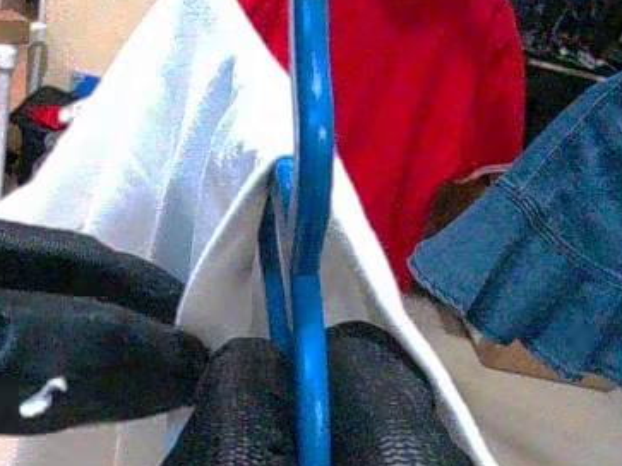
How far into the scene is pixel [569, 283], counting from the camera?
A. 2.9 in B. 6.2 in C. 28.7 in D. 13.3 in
C.
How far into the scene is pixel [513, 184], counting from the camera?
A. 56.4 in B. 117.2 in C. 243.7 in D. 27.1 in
D.
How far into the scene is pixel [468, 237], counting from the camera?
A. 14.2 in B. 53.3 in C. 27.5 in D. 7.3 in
C.
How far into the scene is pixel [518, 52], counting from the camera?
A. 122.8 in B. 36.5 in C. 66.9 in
B.
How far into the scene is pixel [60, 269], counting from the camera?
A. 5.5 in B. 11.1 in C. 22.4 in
A.
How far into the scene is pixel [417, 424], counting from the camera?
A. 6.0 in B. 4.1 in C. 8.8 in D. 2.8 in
D.
